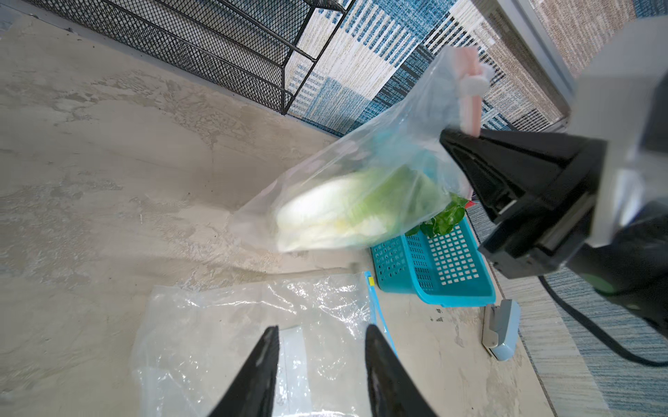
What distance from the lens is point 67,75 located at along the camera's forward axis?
0.306m

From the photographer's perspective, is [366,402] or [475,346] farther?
[475,346]

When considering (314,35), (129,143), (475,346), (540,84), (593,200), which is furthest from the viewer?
(540,84)

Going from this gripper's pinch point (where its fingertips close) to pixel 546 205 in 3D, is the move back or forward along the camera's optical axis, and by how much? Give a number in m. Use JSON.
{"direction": "forward", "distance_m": 0.046}

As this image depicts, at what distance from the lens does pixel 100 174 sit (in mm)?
278

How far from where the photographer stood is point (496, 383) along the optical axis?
0.510 m

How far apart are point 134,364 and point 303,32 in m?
0.497

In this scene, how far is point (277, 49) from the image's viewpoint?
42.0cm

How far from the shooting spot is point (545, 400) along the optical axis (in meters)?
0.584

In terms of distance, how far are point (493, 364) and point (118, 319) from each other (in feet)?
2.325

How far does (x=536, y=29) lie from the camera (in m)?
0.415

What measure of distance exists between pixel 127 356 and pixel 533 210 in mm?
361

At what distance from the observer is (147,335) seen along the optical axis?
0.788 feet

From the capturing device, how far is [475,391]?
1.524ft

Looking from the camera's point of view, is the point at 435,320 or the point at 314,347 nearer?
the point at 314,347

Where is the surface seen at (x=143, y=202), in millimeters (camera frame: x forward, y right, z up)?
(291, -222, 0)

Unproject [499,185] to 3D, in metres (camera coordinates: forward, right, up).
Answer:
(0.181, 0.137, 0.012)

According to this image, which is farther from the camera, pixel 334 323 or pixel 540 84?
pixel 540 84

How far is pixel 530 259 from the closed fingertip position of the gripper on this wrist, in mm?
150

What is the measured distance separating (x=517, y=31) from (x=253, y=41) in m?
0.473

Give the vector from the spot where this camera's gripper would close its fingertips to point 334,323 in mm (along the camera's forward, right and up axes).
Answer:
(264, 17, -125)

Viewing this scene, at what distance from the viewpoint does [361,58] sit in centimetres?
47.3

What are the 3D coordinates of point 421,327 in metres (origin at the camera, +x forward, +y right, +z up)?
(0.459, 0.193, -0.232)

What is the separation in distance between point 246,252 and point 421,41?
1.597ft

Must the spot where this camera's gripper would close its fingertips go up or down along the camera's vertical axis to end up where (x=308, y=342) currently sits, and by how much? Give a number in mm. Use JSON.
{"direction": "down", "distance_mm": 133}

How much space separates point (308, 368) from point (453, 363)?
332 mm

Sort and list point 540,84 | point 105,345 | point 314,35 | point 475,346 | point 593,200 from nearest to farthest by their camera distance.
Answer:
1. point 593,200
2. point 105,345
3. point 314,35
4. point 475,346
5. point 540,84
